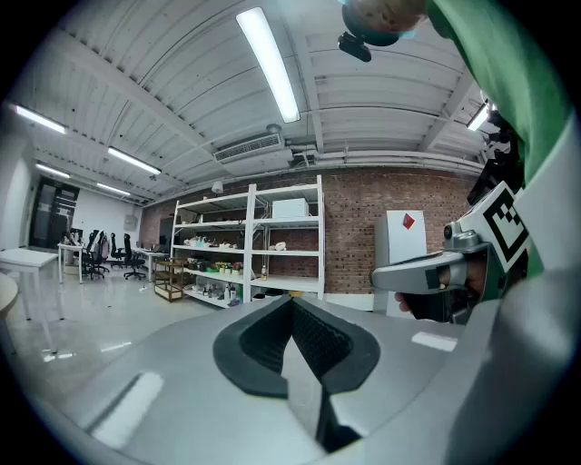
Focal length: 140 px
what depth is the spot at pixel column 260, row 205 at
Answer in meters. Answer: 2.46 m
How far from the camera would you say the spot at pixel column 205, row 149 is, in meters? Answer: 1.96 m
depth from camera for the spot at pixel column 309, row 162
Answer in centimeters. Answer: 228 cm
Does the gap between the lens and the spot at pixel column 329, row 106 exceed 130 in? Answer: no
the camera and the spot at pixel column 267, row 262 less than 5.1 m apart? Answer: yes
